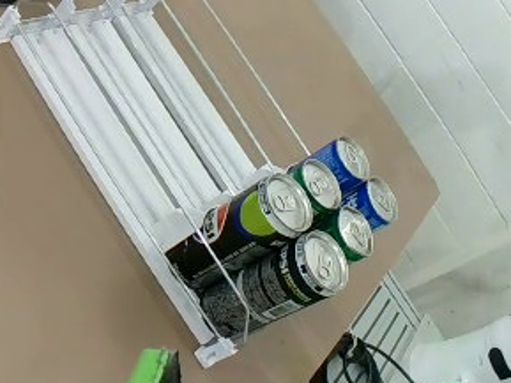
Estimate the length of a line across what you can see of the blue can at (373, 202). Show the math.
True size ≈ 4.7 cm
Opposite edges: (358, 187), (391, 220)
Apparent size = √((391 - 358)² + (220 - 187)²) = 47 px
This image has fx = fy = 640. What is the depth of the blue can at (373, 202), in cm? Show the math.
Distance from the camera = focal length · true size / apparent size = 640 · 4.7 / 47 = 64.0 cm
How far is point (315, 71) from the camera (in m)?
1.001
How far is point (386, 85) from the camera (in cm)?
215.2
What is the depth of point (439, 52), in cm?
202.3
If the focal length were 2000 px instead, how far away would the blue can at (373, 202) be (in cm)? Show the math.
Distance from the camera = focal length · true size / apparent size = 2000 · 4.7 / 47 = 200.0 cm
